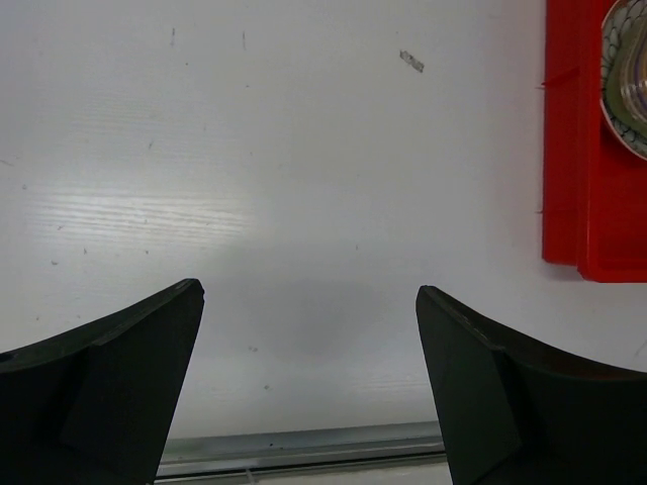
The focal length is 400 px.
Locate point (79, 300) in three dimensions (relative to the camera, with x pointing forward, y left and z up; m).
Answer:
(0.345, 0.214, -0.048)

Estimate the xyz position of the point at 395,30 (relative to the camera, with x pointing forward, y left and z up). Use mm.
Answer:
(412, -75, 225)

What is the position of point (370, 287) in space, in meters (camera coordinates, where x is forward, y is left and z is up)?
(0.407, -0.048, -0.042)

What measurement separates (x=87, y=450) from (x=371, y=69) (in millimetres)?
407

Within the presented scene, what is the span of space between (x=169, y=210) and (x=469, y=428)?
329 mm

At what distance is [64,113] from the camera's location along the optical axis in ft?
1.119

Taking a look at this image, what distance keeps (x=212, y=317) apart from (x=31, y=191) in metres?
0.188

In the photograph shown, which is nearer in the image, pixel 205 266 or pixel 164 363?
pixel 164 363

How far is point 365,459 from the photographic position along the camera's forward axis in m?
0.417

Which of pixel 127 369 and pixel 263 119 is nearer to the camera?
pixel 127 369

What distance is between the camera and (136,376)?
9.9 centimetres

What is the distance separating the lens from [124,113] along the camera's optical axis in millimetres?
352

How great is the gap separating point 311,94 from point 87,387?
362 millimetres

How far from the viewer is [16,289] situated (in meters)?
0.333

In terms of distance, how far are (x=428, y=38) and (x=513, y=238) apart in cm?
23.8

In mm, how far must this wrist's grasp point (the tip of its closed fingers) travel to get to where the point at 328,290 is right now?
249

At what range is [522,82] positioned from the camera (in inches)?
17.61

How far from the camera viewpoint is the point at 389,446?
419 millimetres

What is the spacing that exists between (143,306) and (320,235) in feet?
0.946

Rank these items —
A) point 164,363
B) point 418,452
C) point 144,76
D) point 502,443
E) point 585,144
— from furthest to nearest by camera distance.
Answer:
point 418,452 > point 585,144 > point 144,76 > point 164,363 > point 502,443

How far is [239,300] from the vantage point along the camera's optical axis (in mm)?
376

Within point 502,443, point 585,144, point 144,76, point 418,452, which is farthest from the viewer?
point 418,452

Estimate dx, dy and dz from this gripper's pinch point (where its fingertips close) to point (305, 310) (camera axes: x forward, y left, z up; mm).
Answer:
(242, 11, -47)

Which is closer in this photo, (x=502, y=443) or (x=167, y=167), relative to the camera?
(x=502, y=443)

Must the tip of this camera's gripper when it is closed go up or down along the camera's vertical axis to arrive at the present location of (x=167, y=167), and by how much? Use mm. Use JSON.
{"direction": "up", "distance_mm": 89}

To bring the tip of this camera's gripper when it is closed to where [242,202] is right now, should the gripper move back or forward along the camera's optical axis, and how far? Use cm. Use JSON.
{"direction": "forward", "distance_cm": 22.7}

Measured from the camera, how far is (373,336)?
408 millimetres
